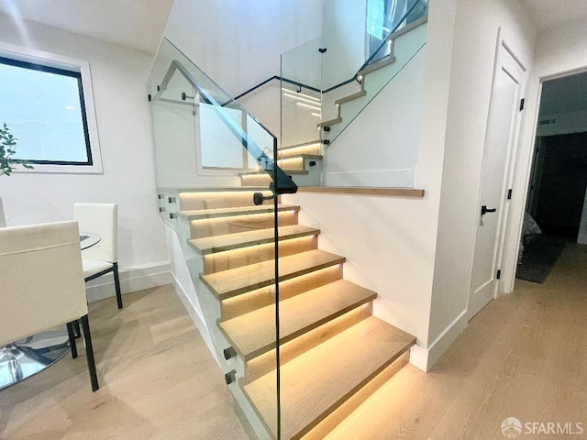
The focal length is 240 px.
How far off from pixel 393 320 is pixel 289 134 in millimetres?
2464

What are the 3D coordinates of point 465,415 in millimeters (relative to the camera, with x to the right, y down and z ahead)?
(883, 1005, 1213)

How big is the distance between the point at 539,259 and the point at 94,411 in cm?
524

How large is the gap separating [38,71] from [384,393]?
3.85m

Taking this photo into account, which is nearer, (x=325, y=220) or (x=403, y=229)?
(x=403, y=229)

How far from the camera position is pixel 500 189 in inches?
85.4

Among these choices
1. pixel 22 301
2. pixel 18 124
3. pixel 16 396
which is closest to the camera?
pixel 22 301

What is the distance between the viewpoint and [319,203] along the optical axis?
212 cm

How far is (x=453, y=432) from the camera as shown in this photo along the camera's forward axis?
1.14 meters

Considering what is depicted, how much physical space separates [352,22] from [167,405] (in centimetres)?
419

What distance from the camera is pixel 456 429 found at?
1.15 m

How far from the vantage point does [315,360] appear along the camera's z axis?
1391 mm

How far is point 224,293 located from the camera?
1287mm

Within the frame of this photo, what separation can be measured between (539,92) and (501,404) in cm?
269

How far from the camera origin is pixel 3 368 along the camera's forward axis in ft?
4.85

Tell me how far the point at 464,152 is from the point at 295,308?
1.49m

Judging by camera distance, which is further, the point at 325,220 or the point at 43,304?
the point at 325,220

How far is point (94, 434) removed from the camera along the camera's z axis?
3.83 feet

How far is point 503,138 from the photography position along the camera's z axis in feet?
6.74

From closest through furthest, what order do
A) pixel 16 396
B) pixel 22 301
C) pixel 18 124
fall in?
1. pixel 22 301
2. pixel 16 396
3. pixel 18 124

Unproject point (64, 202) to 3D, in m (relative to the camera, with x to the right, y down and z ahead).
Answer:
(-2.25, -0.18, 2.32)

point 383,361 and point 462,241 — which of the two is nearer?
point 383,361

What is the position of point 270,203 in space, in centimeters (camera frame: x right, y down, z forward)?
(-10, -7, 100)
